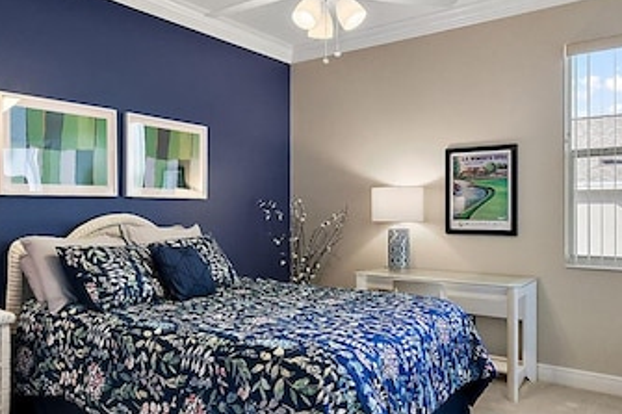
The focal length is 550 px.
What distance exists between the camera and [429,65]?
4540 millimetres

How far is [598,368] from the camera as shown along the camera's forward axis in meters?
3.90

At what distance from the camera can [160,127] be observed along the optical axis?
3.93m

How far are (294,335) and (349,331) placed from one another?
0.26m

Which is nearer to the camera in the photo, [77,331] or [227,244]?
[77,331]

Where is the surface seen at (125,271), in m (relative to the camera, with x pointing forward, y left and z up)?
(2.87, 1.02, -0.35)

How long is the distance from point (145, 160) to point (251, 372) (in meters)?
2.32

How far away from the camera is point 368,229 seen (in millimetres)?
4886

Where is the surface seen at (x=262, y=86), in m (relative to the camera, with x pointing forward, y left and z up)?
(5.00, 0.47, 1.11)

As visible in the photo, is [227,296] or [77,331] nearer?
[77,331]

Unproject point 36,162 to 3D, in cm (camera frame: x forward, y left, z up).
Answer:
(312, 166, 27)

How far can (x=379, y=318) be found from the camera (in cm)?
260

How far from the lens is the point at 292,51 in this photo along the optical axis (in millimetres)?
5278

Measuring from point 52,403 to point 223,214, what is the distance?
2.16 m

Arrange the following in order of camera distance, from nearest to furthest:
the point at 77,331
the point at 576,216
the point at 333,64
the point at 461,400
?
the point at 77,331 < the point at 461,400 < the point at 576,216 < the point at 333,64

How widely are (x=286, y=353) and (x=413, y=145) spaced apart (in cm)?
300

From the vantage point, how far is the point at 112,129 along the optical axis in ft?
11.7

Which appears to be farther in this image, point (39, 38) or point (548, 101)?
point (548, 101)

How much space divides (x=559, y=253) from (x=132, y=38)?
3.37m

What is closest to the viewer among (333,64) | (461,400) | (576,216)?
(461,400)

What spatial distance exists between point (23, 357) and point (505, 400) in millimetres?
2943

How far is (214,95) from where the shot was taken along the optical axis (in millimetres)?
4445

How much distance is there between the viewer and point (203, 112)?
14.2 ft
